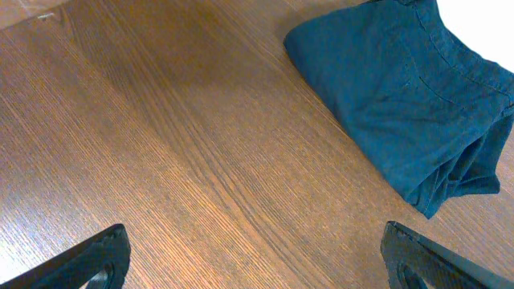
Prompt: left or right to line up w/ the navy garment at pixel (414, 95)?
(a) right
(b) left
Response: a

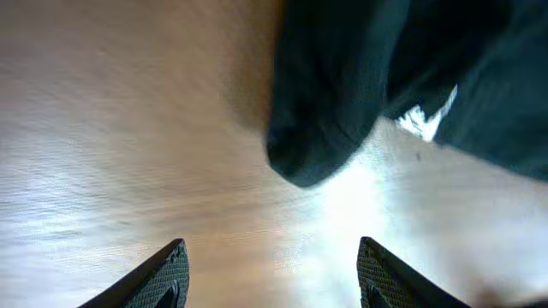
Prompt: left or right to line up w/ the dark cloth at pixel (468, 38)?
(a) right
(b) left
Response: a

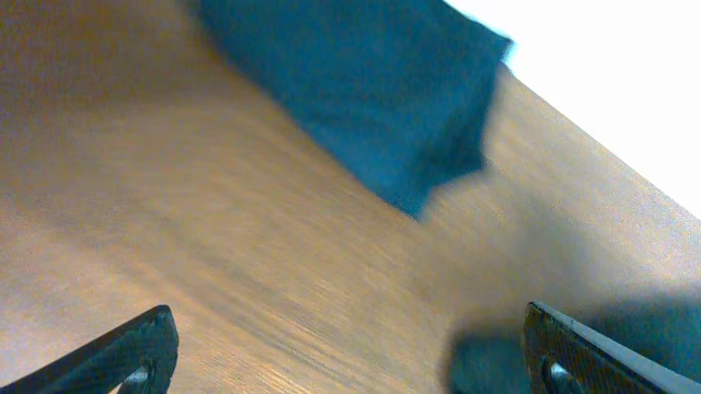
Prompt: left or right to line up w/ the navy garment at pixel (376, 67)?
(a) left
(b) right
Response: b

